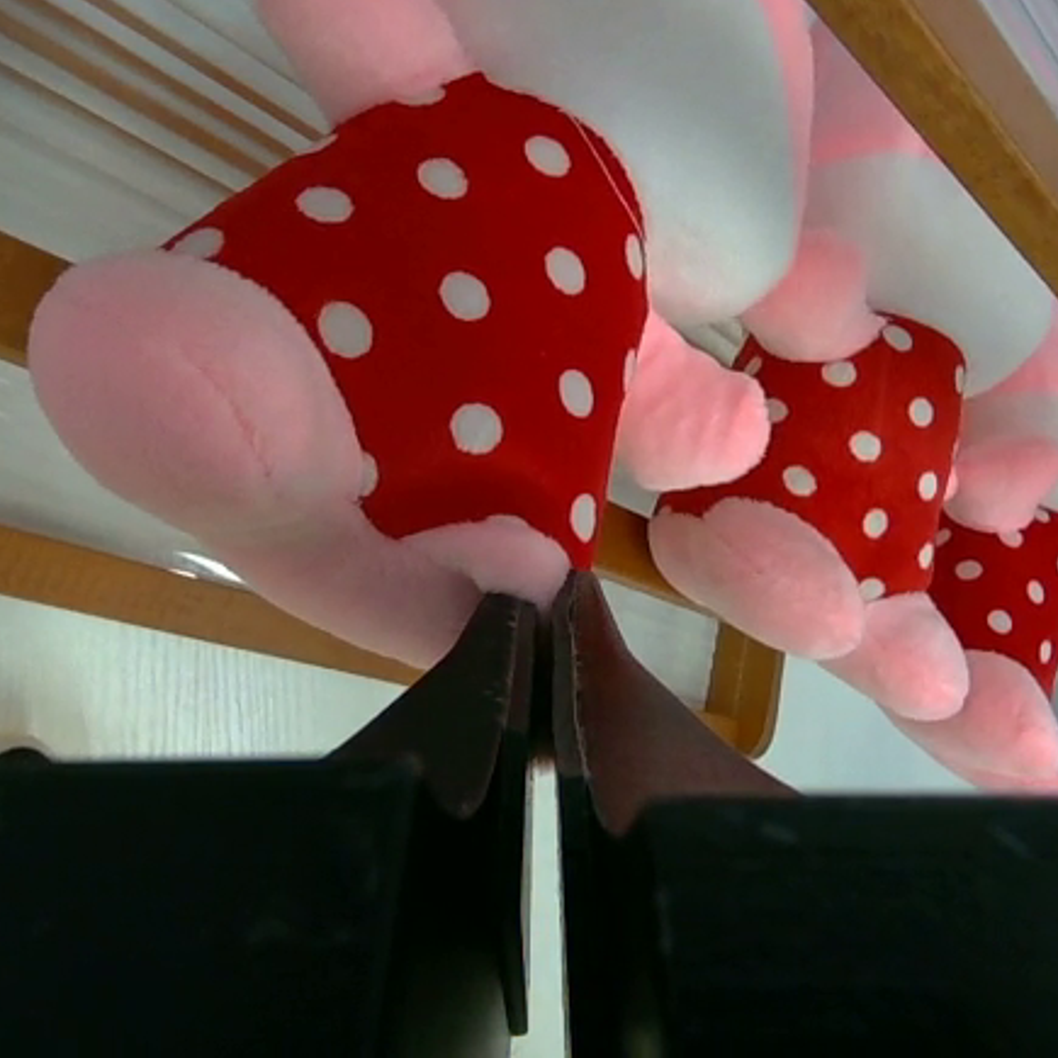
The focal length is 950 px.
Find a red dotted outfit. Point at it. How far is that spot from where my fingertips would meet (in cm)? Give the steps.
Where the fingertips would meet: at (543, 598), depth: about 14.9 cm
Red dotted outfit: at (453, 249), depth: about 14.3 cm
Forward = object depth - fingertip depth = 14.3 - 14.9 = -0.6 cm
Right of the fingertips: about -1.4 cm
Down from the fingertips: about -5.3 cm
Total distance = sqrt(forward^2 + right^2 + down^2) = sqrt((-0.6)^2 + (-1.4)^2 + (-5.3)^2) = 5.5 cm
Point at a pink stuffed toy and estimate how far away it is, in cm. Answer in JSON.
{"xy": [370, 378], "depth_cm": 13.4}
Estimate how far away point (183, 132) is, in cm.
34.3
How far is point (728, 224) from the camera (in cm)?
17.8
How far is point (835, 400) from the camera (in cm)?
23.9
